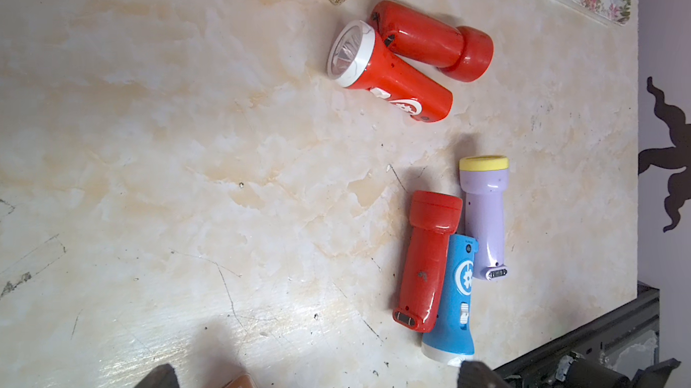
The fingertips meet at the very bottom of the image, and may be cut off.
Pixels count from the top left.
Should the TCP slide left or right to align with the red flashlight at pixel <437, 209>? right
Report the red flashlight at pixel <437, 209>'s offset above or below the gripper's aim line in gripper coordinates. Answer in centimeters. down: 5.8 centimeters
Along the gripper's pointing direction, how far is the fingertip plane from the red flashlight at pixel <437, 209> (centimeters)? 20.3 centimeters
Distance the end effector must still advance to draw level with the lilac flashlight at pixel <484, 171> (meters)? 0.246 meters
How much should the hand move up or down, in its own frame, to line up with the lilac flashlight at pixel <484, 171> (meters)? down: 0.043 meters
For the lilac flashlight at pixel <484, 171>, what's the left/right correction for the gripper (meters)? right: 0.167 meters
